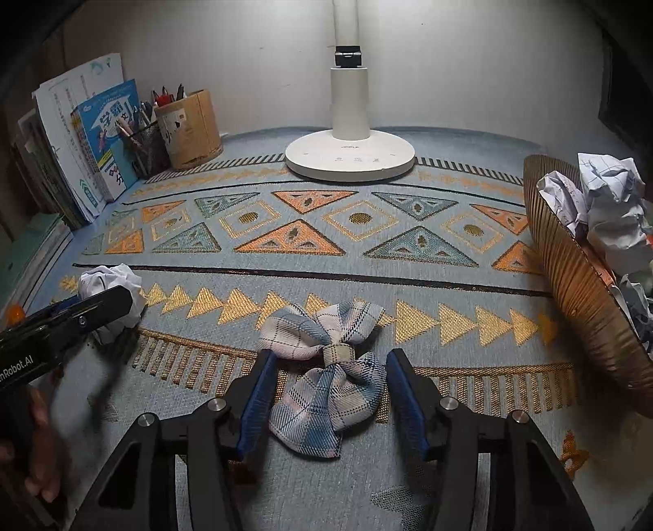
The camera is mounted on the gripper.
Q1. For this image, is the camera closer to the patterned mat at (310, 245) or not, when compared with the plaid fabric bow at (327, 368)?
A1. no

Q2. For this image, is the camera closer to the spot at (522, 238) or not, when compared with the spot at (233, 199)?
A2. yes

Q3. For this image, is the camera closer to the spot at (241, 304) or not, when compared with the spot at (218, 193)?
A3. yes

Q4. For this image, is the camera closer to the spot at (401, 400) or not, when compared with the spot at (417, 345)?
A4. yes

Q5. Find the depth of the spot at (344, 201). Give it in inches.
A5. 8.9 inches

